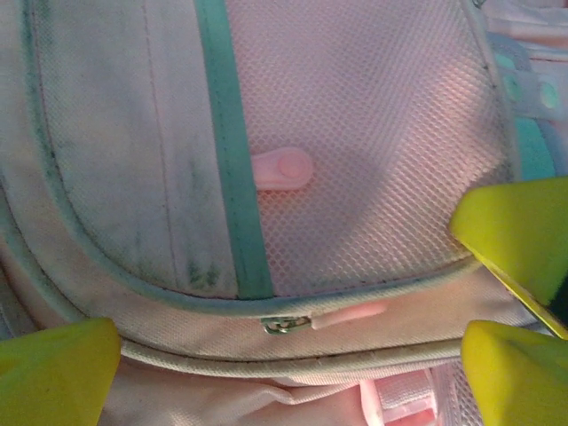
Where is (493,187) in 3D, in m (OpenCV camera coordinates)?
(0.063, -0.007, 0.102)

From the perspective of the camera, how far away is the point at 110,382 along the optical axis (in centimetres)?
9.2

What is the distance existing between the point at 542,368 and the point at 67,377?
9.7 cm

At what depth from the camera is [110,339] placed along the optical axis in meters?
0.09

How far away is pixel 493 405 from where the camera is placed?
0.264 feet

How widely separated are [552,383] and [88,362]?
0.320 ft

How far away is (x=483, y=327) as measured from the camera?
0.09m

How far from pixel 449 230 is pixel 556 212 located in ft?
0.10

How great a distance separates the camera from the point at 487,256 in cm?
9.4

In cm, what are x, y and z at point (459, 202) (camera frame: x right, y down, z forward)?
(5.7, -0.3, 11.1)

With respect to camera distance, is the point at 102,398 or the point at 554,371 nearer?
the point at 554,371

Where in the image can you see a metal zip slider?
(286, 324)

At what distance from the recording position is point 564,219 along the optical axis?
0.08 m

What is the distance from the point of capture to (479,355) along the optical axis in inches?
3.35

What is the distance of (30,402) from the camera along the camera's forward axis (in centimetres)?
6.5

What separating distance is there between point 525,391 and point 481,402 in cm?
1.9

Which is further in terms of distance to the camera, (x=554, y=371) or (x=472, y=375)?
(x=472, y=375)

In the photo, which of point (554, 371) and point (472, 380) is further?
point (472, 380)
